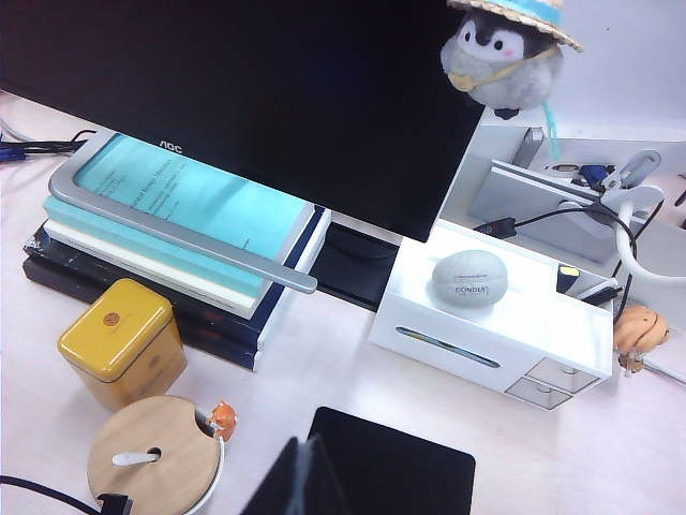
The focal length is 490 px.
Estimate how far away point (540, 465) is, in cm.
53.9
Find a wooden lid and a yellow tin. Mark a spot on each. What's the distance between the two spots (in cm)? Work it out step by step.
Wooden lid: at (165, 487), depth ≈ 39.9 cm
Yellow tin: at (122, 346), depth ≈ 41.0 cm
Offset in the image plane ≈ 12.0 cm
Depth offset = 41.0 - 39.9 = 1.1 cm
Total distance = √(offset in the image plane² + depth offset²) = √(12.0² + 1.1²) = 12.1 cm
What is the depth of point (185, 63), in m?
0.392
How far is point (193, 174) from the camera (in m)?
0.577
